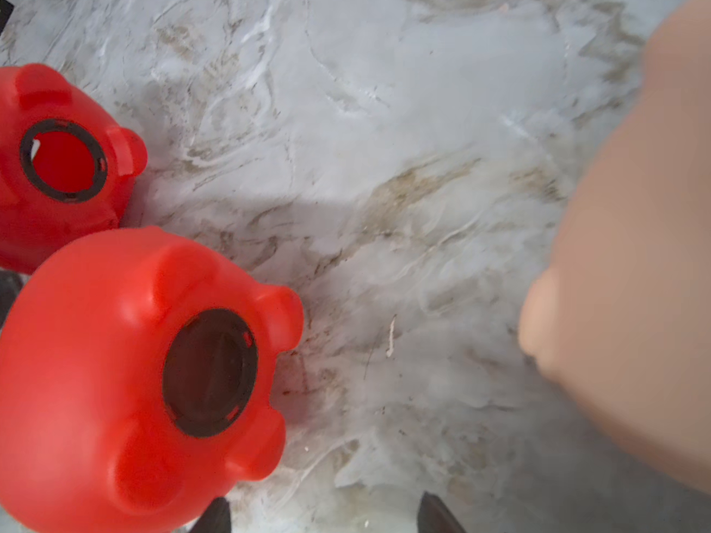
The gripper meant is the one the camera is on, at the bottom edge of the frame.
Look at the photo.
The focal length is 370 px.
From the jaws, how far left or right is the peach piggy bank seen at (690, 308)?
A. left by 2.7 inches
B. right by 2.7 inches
B
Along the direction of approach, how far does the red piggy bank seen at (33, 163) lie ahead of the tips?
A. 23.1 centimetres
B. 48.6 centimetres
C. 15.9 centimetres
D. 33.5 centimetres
C
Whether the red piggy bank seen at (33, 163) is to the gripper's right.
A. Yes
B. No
B
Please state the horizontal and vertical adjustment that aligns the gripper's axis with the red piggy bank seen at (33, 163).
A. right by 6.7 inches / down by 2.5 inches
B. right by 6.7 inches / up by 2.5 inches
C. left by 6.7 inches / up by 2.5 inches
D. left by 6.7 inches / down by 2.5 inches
C
